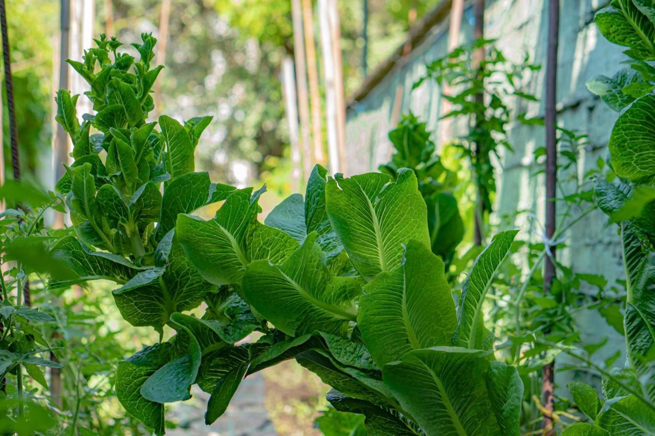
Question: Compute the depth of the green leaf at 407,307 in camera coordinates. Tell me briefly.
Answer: From the viewpoint of this photo, the green leaf at 407,307 is 44 in away.

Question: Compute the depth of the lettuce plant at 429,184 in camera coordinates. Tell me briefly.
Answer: From the viewpoint of this photo, the lettuce plant at 429,184 is 92 in away.

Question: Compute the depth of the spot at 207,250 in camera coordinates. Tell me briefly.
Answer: From the viewpoint of this photo, the spot at 207,250 is 44 in away.

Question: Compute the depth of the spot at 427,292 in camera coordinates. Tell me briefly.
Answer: From the viewpoint of this photo, the spot at 427,292 is 44 in away.

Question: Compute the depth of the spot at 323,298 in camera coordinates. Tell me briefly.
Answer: From the viewpoint of this photo, the spot at 323,298 is 45 in away.

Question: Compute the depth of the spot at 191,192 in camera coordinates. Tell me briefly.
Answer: From the viewpoint of this photo, the spot at 191,192 is 46 in away.

